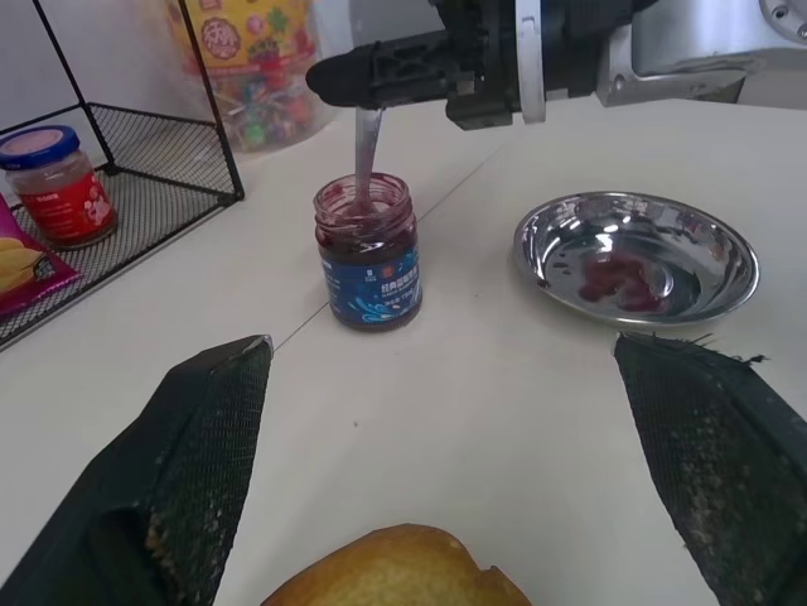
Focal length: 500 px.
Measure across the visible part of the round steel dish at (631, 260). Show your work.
True size ≈ 13.6 cm
Edge pixels: (515, 254), (758, 267)
Apparent size = √((758 - 515)² + (267 - 254)²) = 243 px
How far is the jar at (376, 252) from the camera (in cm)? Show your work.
True size ≈ 5.2 cm
Edge pixels: (321, 258), (417, 248)
Apparent size = √((417 - 321)² + (258 - 248)²) = 97 px
Distance from the camera = focal length × true size / apparent size = 500 × 5.2 / 97 = 26.8 cm
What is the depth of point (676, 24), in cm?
18.7
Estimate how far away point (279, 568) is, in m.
0.200
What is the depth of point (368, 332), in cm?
30.3
